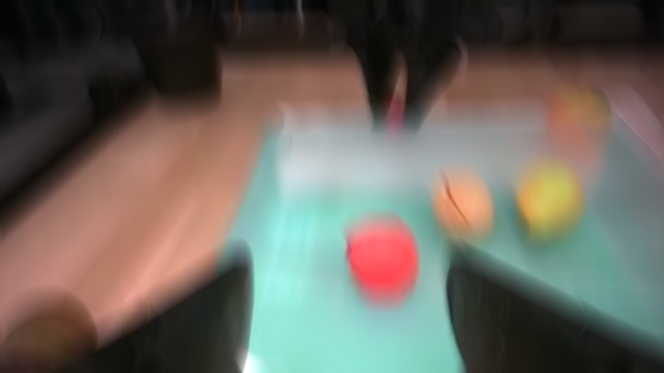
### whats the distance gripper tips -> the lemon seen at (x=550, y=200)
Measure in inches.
10.1

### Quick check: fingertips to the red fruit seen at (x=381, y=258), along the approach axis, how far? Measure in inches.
5.8

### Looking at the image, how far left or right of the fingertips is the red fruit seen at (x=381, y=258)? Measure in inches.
right: 1.2

